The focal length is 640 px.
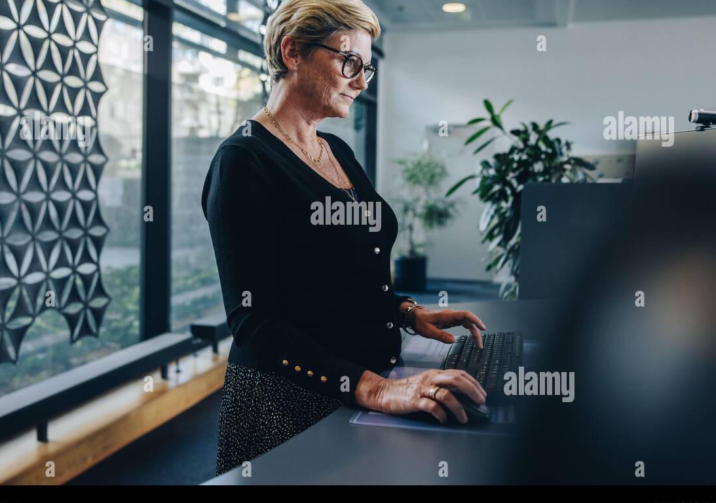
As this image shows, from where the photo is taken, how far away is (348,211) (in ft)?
3.76

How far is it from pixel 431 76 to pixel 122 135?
541cm

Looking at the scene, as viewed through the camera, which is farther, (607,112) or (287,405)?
(607,112)

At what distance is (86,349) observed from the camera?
112 inches

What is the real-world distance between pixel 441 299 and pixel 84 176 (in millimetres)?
1516

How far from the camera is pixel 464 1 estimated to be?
6508mm

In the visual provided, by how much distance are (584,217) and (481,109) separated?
18.4ft

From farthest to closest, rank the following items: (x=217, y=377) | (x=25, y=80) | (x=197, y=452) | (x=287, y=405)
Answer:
(x=217, y=377) > (x=197, y=452) > (x=25, y=80) > (x=287, y=405)

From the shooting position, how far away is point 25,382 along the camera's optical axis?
250 cm

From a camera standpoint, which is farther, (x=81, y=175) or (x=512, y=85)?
(x=512, y=85)

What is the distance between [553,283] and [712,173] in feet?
3.57

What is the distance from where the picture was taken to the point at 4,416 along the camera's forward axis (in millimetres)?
2175

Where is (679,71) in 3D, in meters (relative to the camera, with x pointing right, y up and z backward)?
(3.51, 1.97, -7.03)

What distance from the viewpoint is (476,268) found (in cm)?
788

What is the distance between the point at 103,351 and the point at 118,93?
1.23m

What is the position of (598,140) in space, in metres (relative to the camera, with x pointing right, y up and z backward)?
(2.72, 1.26, -7.28)

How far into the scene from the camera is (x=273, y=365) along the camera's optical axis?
37.8 inches

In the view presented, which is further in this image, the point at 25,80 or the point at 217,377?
the point at 217,377

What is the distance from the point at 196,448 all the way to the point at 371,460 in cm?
228

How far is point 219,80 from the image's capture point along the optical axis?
161 inches

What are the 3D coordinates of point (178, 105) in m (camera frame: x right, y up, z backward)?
(-1.03, 0.84, -3.65)

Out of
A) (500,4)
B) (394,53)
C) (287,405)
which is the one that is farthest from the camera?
(394,53)

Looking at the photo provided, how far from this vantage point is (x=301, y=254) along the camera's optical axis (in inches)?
41.6
